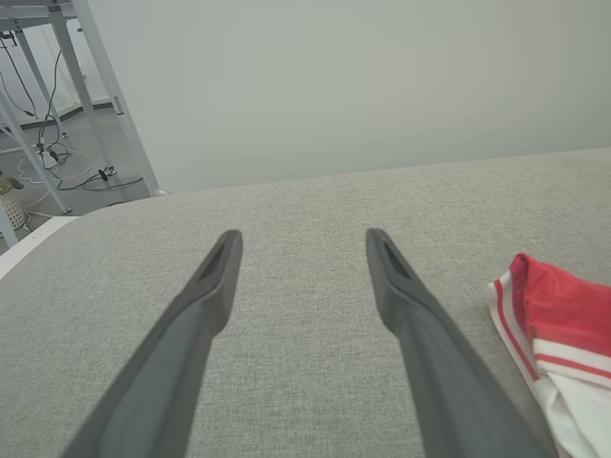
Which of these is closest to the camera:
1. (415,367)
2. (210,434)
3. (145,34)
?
(415,367)

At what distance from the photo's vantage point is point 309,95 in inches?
22.71

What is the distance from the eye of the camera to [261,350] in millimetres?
214

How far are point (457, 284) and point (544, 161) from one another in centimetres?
28.8

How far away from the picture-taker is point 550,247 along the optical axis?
0.857 ft

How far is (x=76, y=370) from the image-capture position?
8.50 inches

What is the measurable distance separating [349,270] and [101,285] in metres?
0.233

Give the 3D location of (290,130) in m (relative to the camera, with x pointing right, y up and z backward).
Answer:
(-0.030, 0.201, -0.620)

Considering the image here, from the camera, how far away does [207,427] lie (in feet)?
0.592

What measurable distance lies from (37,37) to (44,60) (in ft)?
0.520

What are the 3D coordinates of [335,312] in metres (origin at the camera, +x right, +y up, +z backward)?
(0.022, -0.061, -0.231)

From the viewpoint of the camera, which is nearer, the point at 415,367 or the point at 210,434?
the point at 415,367

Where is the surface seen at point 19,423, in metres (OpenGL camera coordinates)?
(-0.187, -0.129, -0.189)

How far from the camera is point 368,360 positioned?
20.1 cm

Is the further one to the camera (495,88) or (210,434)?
(495,88)

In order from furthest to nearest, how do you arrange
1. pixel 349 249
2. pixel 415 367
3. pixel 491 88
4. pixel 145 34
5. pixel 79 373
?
pixel 491 88 > pixel 145 34 > pixel 349 249 > pixel 79 373 > pixel 415 367

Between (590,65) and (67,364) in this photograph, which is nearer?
(67,364)

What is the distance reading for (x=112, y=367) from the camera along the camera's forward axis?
8.48 inches

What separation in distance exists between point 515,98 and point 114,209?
0.723 meters

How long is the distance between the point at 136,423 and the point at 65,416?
8.19 inches

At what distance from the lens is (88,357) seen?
224 mm

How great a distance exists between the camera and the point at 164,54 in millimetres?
536

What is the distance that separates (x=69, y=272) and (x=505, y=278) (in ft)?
1.285
